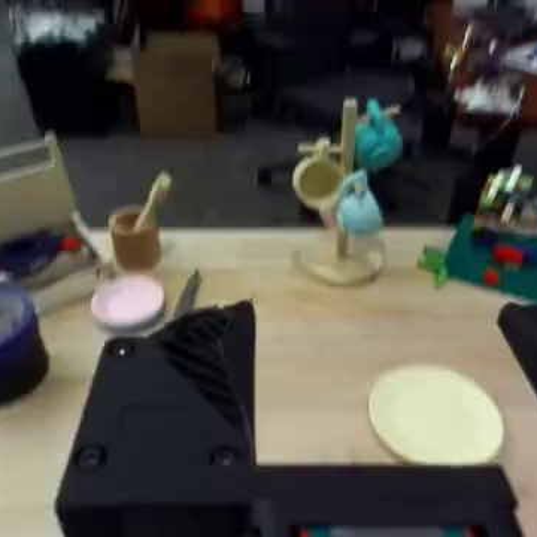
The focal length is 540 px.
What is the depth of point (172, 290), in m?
0.647
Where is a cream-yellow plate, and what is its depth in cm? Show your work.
Position in the image: (436, 415)
Edge pixels: (369, 414), (501, 414)
Size in pixels = 501 - 369 = 132 px
Physical size ≈ 12.0 cm
Depth = focal length * physical size / size in pixels = 540 * 12.0 / 132 = 49.1 cm
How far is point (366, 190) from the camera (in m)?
0.587
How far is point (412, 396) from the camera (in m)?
0.513
